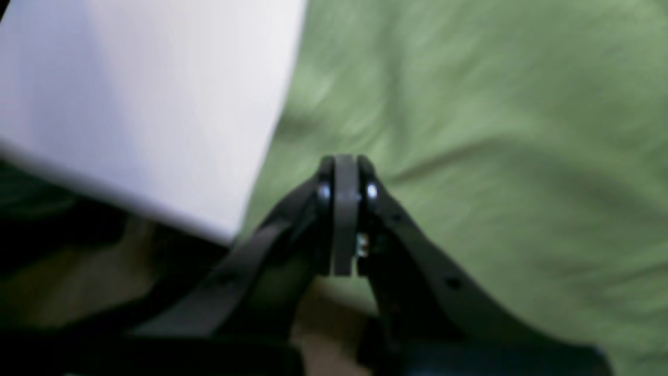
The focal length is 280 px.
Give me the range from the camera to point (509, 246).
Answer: 0.186m.
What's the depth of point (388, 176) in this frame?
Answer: 0.189m.
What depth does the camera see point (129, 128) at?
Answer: 0.202m.
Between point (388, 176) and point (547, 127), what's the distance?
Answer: 0.107m.
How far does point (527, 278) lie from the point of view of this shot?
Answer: 0.186m.
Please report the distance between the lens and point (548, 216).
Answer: 0.183m.
